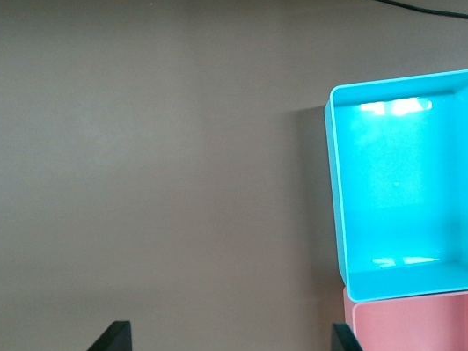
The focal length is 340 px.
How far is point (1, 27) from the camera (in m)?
0.551
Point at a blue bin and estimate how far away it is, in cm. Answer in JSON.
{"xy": [416, 142], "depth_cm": 56.9}
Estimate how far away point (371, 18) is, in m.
0.543
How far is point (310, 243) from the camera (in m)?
0.594
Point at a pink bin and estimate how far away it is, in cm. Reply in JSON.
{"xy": [449, 338], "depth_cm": 60.0}
